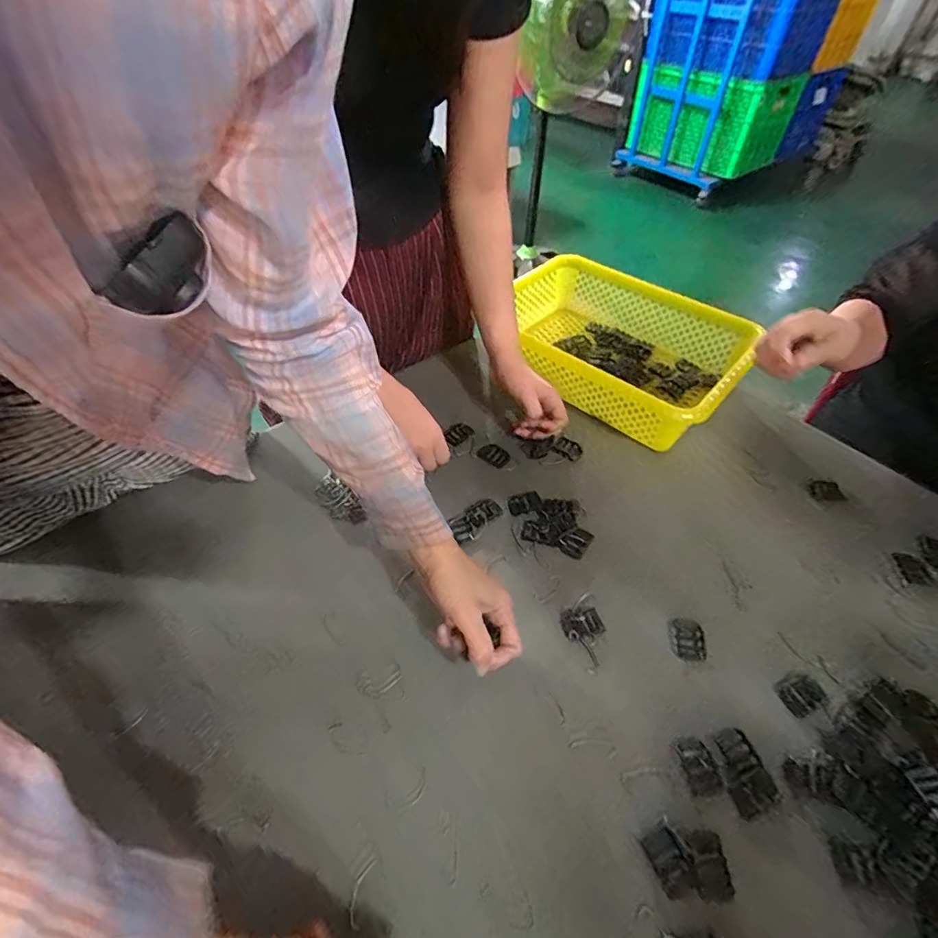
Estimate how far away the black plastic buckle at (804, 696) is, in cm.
42.6
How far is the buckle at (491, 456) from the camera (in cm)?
61.7
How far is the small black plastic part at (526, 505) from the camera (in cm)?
56.6
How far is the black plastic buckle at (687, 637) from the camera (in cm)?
46.0
